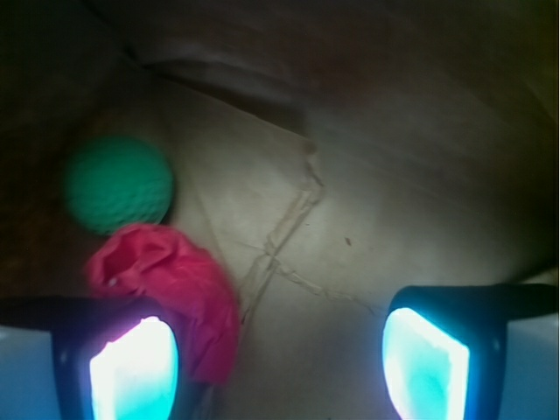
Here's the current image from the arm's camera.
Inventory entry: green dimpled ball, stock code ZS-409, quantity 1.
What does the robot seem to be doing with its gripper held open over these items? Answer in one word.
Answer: Grasping
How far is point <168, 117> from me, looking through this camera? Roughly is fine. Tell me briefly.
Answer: About 135 millimetres.
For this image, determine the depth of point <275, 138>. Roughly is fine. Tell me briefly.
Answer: Somewhere near 138 millimetres.
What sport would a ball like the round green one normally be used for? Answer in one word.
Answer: Golf
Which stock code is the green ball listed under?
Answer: The green ball is listed under stock code ZS-409.
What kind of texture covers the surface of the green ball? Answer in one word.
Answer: Dimpled
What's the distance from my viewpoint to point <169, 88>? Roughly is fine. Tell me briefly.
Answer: About 134 millimetres.
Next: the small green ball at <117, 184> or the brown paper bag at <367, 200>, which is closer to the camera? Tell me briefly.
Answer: That would be the small green ball.
